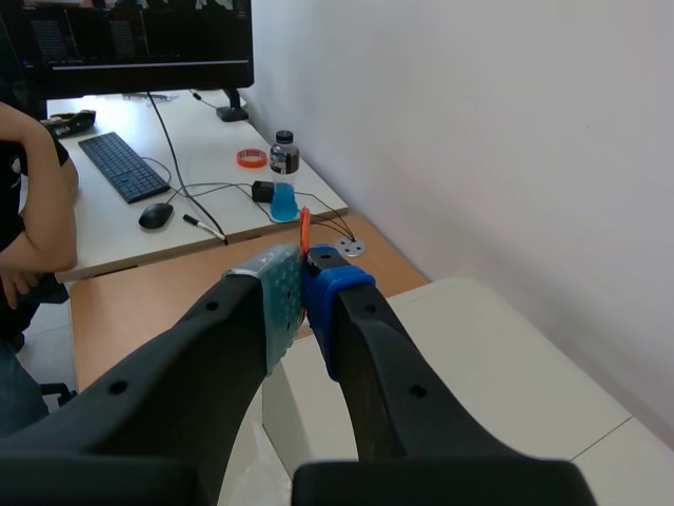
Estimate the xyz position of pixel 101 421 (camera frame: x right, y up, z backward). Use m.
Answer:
(-0.034, -0.024, -0.057)

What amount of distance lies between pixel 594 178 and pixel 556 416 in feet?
1.058

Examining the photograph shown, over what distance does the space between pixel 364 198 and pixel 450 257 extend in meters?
0.325

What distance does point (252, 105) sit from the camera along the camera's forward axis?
64.73 inches

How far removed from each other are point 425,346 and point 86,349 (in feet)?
1.954

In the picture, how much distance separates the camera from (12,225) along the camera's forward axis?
78.6 cm

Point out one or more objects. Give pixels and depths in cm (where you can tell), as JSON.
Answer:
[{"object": "wall", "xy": [474, 127], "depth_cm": 71.7}, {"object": "thin orange handle", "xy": [303, 227]}]

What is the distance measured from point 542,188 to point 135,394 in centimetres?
67.6

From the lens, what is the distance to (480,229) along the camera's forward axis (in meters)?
0.767

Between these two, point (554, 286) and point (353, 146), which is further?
point (353, 146)

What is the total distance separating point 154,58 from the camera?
115.3cm

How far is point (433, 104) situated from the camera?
0.787 meters

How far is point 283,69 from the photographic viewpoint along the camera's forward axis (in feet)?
4.302

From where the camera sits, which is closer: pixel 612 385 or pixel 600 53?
pixel 600 53

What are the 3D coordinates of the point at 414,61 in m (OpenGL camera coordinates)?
(0.138, 0.369, -0.800)

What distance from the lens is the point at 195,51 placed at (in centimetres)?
118.6

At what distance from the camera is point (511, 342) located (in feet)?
1.740

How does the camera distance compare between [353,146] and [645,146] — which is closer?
[645,146]
